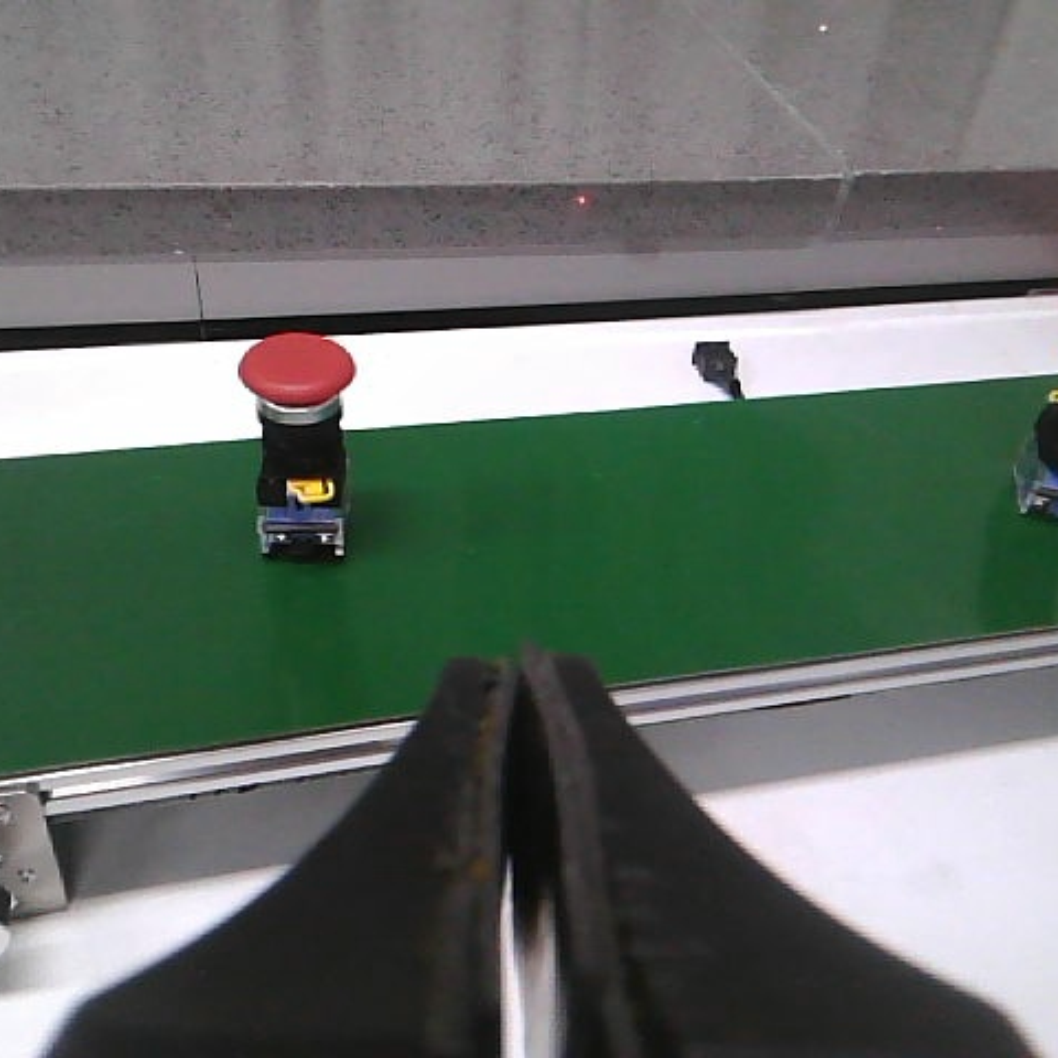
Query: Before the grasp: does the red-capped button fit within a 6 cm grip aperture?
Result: Yes
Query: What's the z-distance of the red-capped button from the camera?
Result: Approx. 34.8 cm
